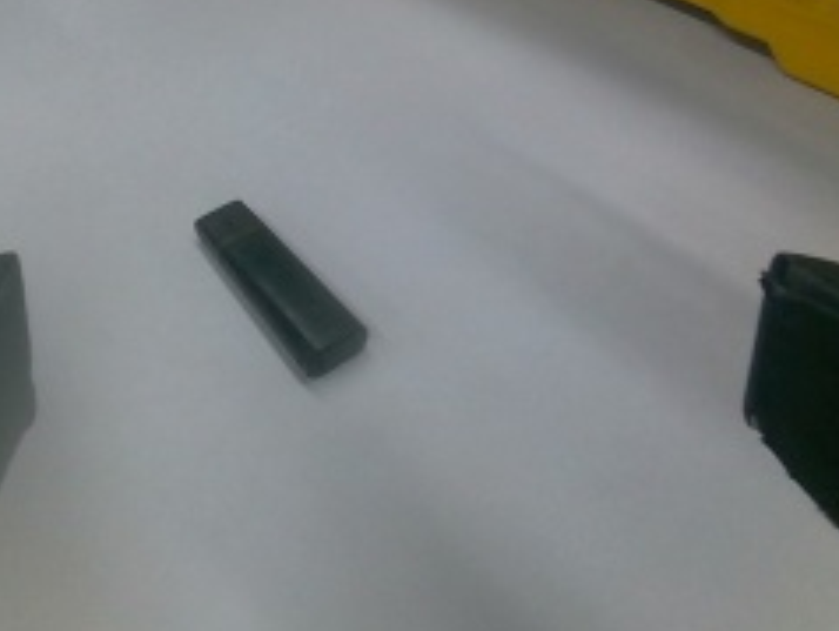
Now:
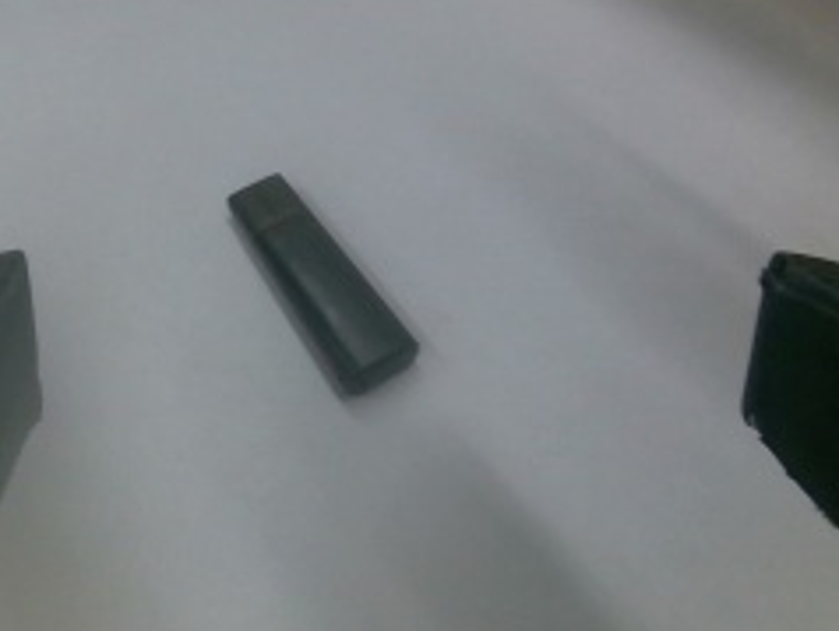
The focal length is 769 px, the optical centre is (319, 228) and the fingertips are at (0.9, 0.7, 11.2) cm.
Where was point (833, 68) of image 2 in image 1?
[706, 93]
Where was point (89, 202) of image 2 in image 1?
[68, 232]
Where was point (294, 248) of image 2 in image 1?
[255, 260]
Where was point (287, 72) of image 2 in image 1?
[242, 118]
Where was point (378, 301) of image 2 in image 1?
[331, 298]
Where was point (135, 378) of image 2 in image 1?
[117, 378]
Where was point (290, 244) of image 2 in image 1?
[252, 257]
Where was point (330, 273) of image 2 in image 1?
[289, 278]
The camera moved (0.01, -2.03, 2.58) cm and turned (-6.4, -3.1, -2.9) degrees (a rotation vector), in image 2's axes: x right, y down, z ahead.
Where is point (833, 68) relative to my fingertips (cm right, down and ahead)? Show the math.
Same point in image 1: (706, 93)
Lens distortion: small
With the camera's turn undone = (706, 93) rotated by (6.4, 3.1, 2.9) degrees = (779, 19)
Disparity in x = 779 - 833 = -54 px
Pixels from centre = 779 - 319 = 460 px
Depth = (focal length * move right - pixels from centre * move ahead) / disparity = (769 * 0.01 - 460 * 2.58) / (-54) = (7.69 - 1186.8) / (-54) = -1179.11 / (-54) = 21.8 cm
Right of the camera ~ 14.7 cm
Down from the camera ~ -4.6 cm
From the fingertips = (right, down, depth) - fingertips = (14.7, -4.6, 21.8) - (0.9, 0.7, 11.2) = (13.8, -5.3, 10.6) cm
Between the fingers? no
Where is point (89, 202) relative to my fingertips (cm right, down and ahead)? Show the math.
Same point in image 1: (68, 232)
Lens distortion: small
With the camera's turn undone = (68, 232) rotated by (6.4, 3.1, 2.9) degrees = (114, 135)
Disparity in y = 135 - 202 = -67 px
Pixels from centre = 135 - 228 = -93 px
Depth = (focal length * move down - pixels from centre * move ahead) / disparity = (769 * (-2.03) - (-93) * 2.58) / (-67) = (-1561.07 - (-239.94)) / (-67) = -1321.13 / (-67) = 19.7 cm
Right of the camera = (x - centre x) * depth / focal length = (89 - 319) * 19.7 / 769 = -5.9 cm
Down from the camera = (y - centre y) * depth / focal length = (202 - 228) * 19.7 / 769 = -0.7 cm
From the fingertips = (right, down, depth) - fingertips = (-5.9, -0.7, 19.7) - (0.9, 0.7, 11.2) = (-6.8, -1.4, 8.5) cm
Between the fingers? no
